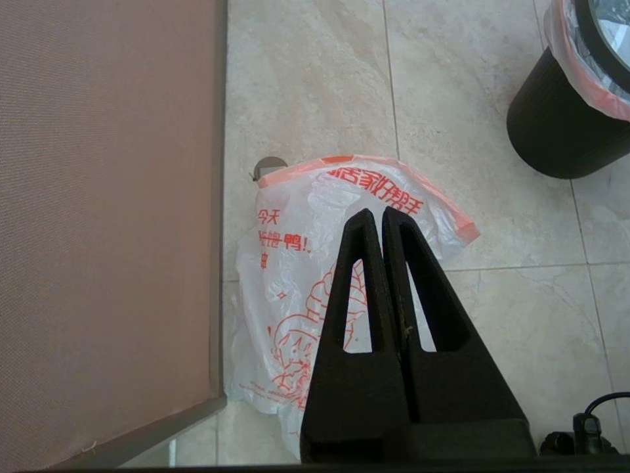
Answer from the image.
which nearer the spot at x=51, y=260 vs the new bag @ x=291, y=249:
spot at x=51, y=260
Euclidean distance the new bag @ x=291, y=249 to the spot at x=51, y=260 (centimetres):
23.9
the spot at x=218, y=334 distance from viewpoint (centimetres):
58.6
farther of the spot at x=252, y=427 and the spot at x=3, y=275:
spot at x=252, y=427
the spot at x=153, y=441 z-depth (centimetres):
41.7
measured depth of the spot at x=355, y=56 (centimetres):
80.0
range the spot at x=252, y=427 to the spot at x=355, y=56 (centimetres):
66.3
the spot at x=207, y=341 distance to camera (centimetres):
57.5
